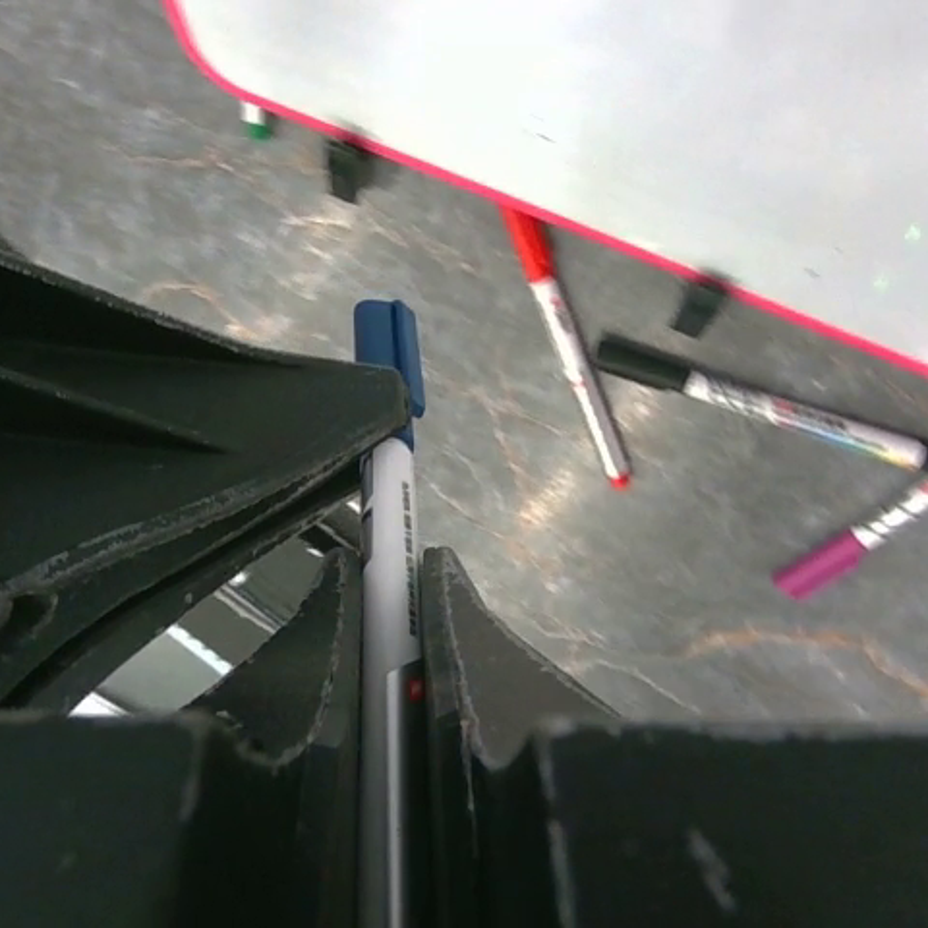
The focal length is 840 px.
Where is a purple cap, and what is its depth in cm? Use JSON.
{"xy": [834, 559], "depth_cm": 35.7}
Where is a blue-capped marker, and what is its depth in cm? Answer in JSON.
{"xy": [383, 319], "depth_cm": 17.2}
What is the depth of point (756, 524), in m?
0.372
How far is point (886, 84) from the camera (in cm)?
20.3
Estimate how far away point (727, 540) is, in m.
0.380
